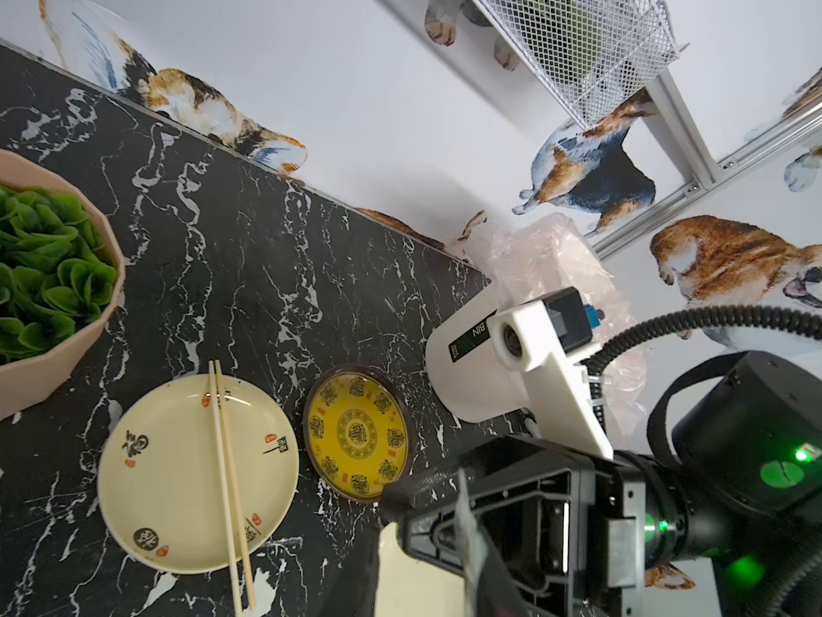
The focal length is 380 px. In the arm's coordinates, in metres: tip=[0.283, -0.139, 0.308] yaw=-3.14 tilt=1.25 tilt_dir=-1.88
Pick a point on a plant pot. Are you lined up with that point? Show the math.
Plant pot: at (23, 381)
Going straight down, the gripper lands at: (146, 611)
Error right in the picture ≈ -0.115 m
Error up in the picture ≈ 0.091 m
Picture right, in the arm's axes = (cos(yaw), sin(yaw)) = (cos(-3.14), sin(-3.14)) = (-1.000, -0.002)
Picture up, in the arm's axes = (-sin(yaw), cos(yaw)) = (0.002, -1.000)
Move = error right · picture right + error up · picture up = -0.115 · (-1.000, -0.002) + 0.091 · (0.002, -1.000) = (0.115, -0.091) m
New position = tip + move = (0.283, -0.139) + (0.115, -0.091) = (0.398, -0.230) m
Length of the move = √(0.115² + (-0.091)²) = 0.147 m
Lined up (within 0.02 m)? 0.147 ≥ 0.02, so no
